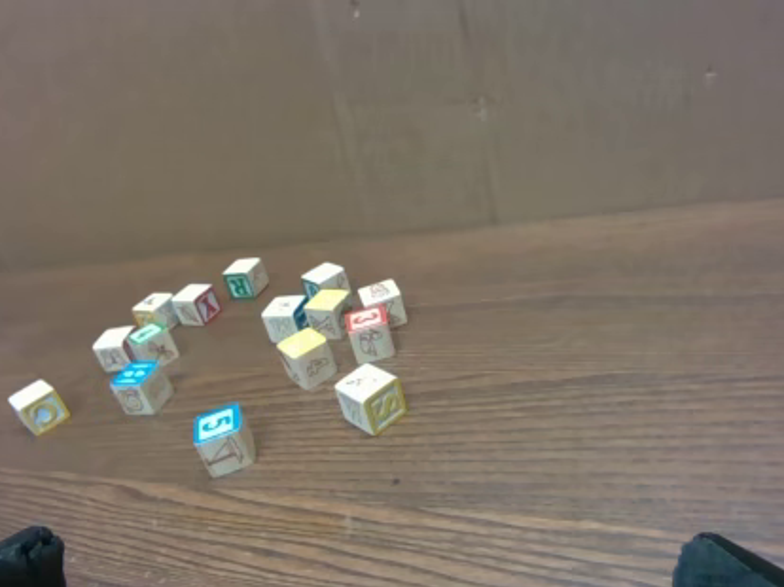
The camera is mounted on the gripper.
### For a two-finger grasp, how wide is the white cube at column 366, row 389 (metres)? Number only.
0.043

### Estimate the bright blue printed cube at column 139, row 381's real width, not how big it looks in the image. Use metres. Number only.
0.041

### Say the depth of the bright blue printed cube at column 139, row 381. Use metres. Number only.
0.472

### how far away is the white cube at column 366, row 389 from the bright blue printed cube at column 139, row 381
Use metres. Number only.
0.195

